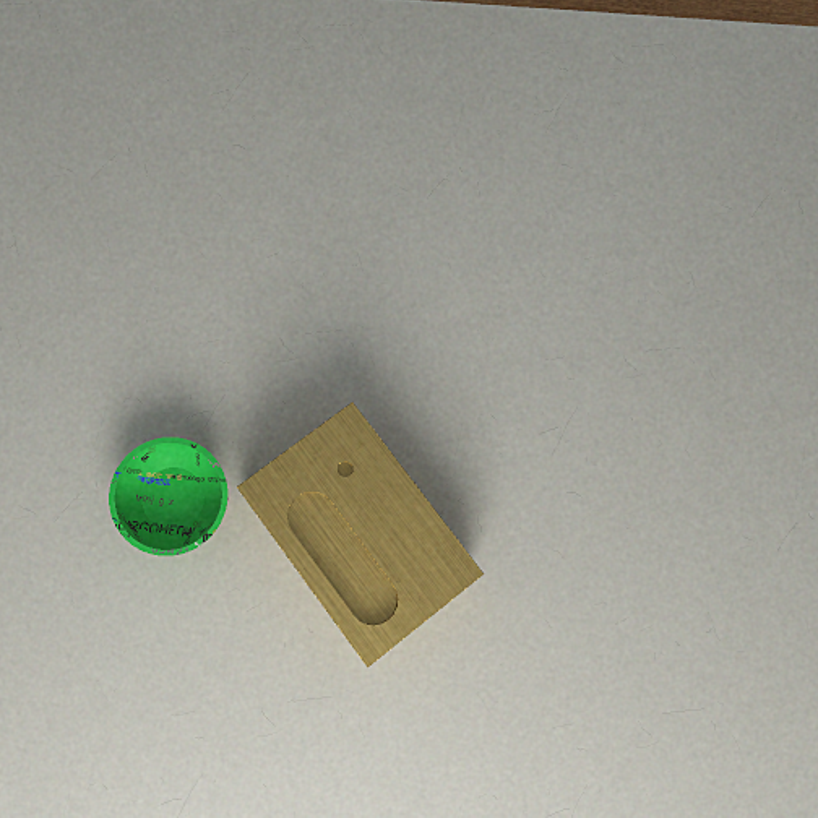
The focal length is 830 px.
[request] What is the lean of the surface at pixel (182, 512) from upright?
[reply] Approx. 90°
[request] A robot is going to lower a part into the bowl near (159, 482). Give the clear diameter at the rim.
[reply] Approx. 78 millimeters
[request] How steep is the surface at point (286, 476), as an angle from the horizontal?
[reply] Approx. 0°
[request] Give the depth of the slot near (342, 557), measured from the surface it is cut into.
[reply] Approx. 6 millimeters
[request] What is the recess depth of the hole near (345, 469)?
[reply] Approx. 6 millimeters
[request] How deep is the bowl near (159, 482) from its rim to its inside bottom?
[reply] Approx. 25 millimeters
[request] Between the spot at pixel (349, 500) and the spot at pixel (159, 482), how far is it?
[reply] Approx. 149 millimeters
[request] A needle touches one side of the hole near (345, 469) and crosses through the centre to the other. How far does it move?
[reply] Approx. 11 millimeters
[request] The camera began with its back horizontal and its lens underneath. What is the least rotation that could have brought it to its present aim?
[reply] Approx. 13°
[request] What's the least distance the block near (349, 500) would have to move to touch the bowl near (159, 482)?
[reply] Approx. 8 millimeters
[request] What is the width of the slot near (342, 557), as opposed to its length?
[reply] Approx. 35 millimeters
